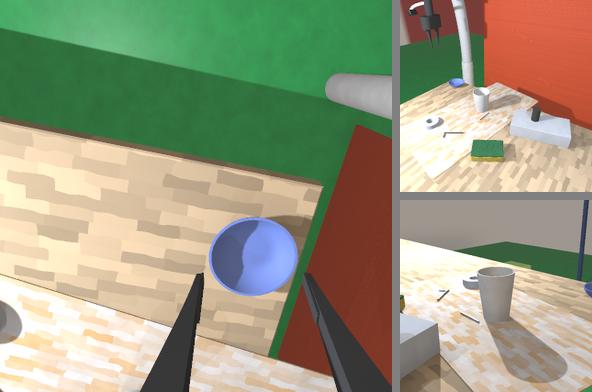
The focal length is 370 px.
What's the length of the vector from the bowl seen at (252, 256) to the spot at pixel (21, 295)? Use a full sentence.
A straight line from the bowl seen at (252, 256) to the spot at pixel (21, 295) would be 294 mm long.
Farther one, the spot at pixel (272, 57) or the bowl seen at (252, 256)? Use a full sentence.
Out of the spot at pixel (272, 57) and the bowl seen at (252, 256), the one further from the camera is the spot at pixel (272, 57).
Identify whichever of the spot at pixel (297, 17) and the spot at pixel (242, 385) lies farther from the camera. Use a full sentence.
Of the spot at pixel (297, 17) and the spot at pixel (242, 385), the more distant from the viewpoint is the spot at pixel (297, 17).
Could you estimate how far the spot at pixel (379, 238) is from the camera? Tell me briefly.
The spot at pixel (379, 238) sits 917 mm from the camera.
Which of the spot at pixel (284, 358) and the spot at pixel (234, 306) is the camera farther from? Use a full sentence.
Ranking the spot at pixel (284, 358) and the spot at pixel (234, 306) by depth, the farther comes out as the spot at pixel (284, 358).
